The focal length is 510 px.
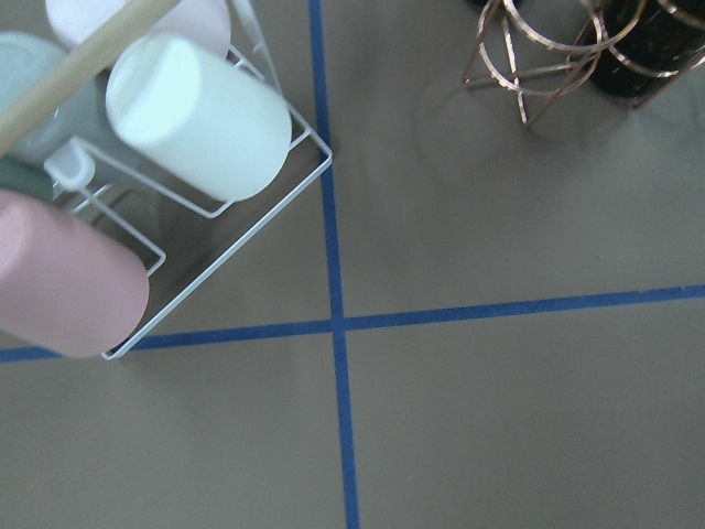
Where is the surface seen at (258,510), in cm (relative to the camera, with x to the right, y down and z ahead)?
(-7.0, 18.0, 37.9)

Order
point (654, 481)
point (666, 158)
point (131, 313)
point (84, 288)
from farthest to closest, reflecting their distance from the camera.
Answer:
1. point (666, 158)
2. point (654, 481)
3. point (131, 313)
4. point (84, 288)

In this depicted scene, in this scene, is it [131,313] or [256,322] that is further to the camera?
[256,322]

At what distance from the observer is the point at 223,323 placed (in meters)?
0.394

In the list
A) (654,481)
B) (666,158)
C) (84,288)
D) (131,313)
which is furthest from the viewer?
(666,158)

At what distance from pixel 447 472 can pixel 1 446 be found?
337mm

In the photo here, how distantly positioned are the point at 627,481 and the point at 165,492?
0.343 m

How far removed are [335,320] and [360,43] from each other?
0.224m

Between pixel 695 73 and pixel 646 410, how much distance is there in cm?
27.2

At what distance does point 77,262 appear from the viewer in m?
0.272

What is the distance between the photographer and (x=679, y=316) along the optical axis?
0.391 meters

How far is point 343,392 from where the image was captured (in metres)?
0.388

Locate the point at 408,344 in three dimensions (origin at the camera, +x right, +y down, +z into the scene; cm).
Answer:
(4.2, 5.9, 39.1)

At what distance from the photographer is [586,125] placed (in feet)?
1.336

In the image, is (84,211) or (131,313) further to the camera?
(84,211)

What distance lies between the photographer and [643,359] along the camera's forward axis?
0.388 m

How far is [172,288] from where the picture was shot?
1.302ft

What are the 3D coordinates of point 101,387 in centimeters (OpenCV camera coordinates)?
(-19.1, 9.1, 39.0)

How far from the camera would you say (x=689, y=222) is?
0.399m

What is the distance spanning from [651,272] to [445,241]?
0.160 m

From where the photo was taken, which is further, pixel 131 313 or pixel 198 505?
pixel 198 505

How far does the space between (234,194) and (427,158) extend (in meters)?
0.172

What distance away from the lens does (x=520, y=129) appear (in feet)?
1.338
